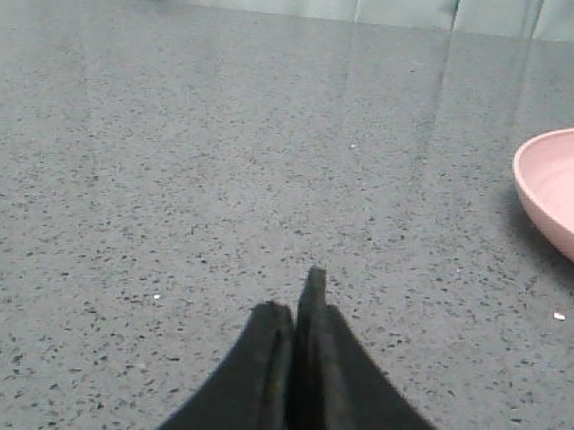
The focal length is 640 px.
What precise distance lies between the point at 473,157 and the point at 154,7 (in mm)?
454

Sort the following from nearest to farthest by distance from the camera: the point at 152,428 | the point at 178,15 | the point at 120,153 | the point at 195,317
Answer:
1. the point at 152,428
2. the point at 195,317
3. the point at 120,153
4. the point at 178,15

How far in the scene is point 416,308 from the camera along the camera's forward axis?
254mm

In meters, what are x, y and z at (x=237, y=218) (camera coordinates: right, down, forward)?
(-0.023, 0.002, 0.306)

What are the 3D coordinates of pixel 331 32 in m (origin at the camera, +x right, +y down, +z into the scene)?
(0.047, -0.196, 0.687)

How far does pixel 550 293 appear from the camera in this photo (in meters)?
0.271

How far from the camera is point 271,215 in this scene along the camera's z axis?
313 mm

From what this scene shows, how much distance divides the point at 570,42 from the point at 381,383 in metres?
0.771

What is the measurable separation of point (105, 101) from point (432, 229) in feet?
0.789

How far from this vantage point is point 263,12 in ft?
2.441

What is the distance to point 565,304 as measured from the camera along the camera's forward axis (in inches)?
10.42

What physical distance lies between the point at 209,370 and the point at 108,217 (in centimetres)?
11.2

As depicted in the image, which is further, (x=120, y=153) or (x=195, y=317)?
(x=120, y=153)

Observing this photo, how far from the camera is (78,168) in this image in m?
0.340

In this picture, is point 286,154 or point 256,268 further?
point 286,154

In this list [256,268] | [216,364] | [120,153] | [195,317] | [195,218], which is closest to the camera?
[216,364]

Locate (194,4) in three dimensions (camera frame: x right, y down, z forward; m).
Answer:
(-0.106, -0.242, 0.743)

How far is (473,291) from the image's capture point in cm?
26.8

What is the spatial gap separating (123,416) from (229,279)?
79 millimetres

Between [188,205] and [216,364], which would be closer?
[216,364]

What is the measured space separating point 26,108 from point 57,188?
119 millimetres

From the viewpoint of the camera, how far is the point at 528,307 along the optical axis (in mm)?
261

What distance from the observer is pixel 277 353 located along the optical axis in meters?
0.101
